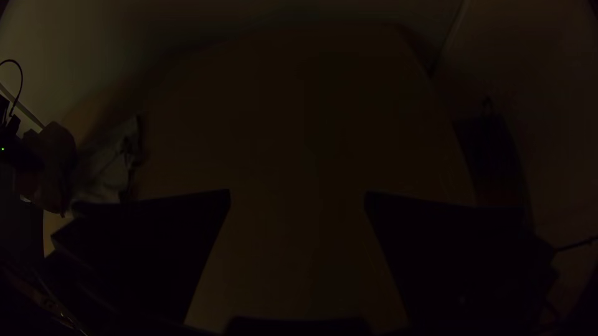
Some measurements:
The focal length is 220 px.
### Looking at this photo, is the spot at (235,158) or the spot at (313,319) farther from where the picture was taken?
the spot at (235,158)

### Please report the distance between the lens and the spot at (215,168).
11.7 in

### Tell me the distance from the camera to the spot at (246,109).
13.3 in

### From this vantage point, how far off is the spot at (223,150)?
12.2 in

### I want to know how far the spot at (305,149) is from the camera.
11.7 in

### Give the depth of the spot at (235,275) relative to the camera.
9.1 in

